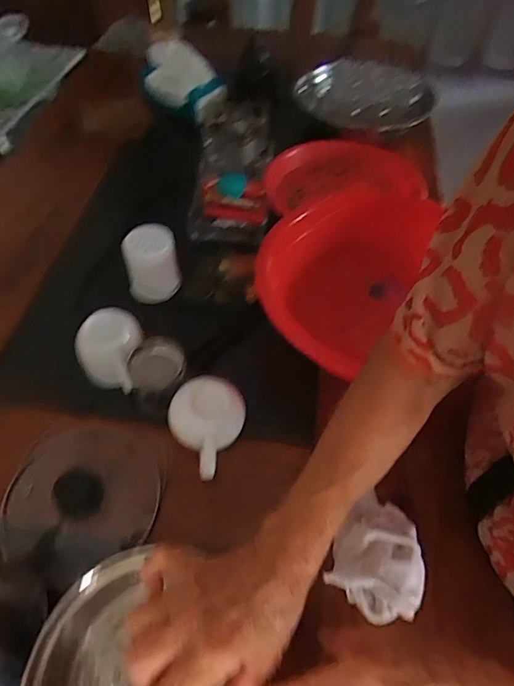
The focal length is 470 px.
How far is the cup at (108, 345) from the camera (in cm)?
54.8
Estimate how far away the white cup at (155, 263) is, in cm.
62.5
